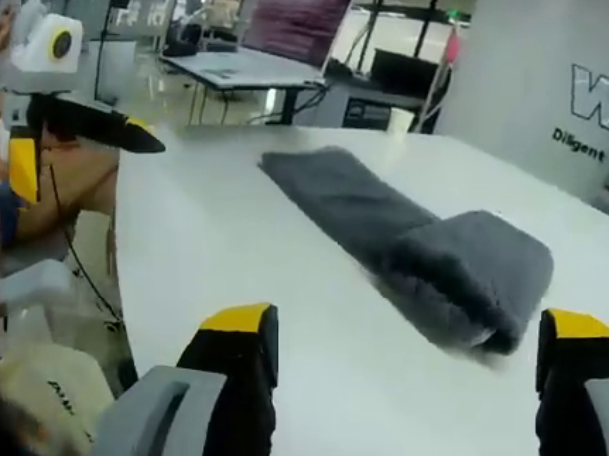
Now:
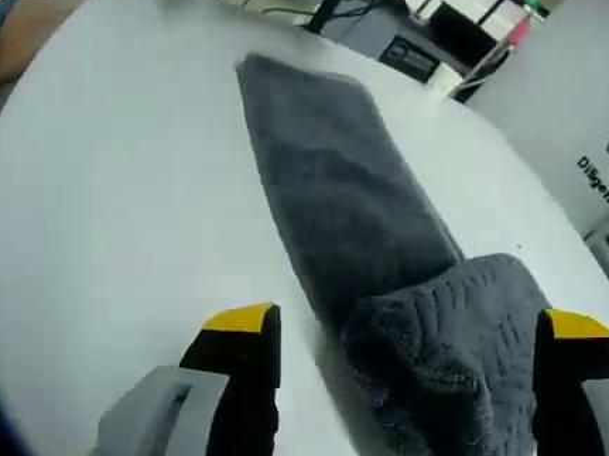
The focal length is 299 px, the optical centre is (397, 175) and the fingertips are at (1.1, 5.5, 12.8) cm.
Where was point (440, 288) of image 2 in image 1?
[427, 229]
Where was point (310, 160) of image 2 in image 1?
[333, 201]
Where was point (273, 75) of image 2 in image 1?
[285, 162]
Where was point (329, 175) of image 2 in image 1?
[348, 204]
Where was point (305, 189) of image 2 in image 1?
[337, 215]
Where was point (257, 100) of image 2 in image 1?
[283, 179]
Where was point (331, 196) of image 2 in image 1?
[354, 214]
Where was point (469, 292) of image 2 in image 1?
[449, 228]
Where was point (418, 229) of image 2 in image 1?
[414, 217]
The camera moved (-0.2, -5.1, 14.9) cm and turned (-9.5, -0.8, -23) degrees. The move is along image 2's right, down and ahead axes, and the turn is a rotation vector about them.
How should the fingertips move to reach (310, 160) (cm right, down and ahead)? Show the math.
In image 1: (333, 201)
Lens distortion: small
Without the rotation = (333, 201) rotated by (9.5, 0.8, 23) degrees = (342, 126)
Disparity in y = 126 - 160 = -34 px
Pixels from centre = 126 - 175 = -49 px
Depth = (focal length · move down - pixels from centre · move ahead) / disparity = (299 · (-5.1) - (-49) · 14.9) / (-34) = (-1524.9 - (-730.1)) / (-34) = -794.8 / (-34) = 23.4 cm
Right of the camera ≈ -7.1 cm
Down from the camera ≈ -1.2 cm
From the fingertips = (right, down, depth) - fingertips = (-7.1, -1.2, 23.4) - (1.1, 5.5, 12.8) = (-8.2, -6.7, 10.6) cm
Is that point where the fingertips would close? no
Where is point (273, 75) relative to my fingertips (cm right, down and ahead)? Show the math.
In image 1: (285, 162)
Lens distortion: too large to triangulate
Depth by eye ≈ 27.9 cm
Right of the camera ≈ -12.9 cm
Down from the camera ≈ -10.4 cm
From the fingertips = (right, down, depth) - fingertips = (-12.9, -10.4, 27.9) - (1.1, 5.5, 12.8) = (-14.0, -15.9, 15.1) cm
Is that point where the fingertips would close? no
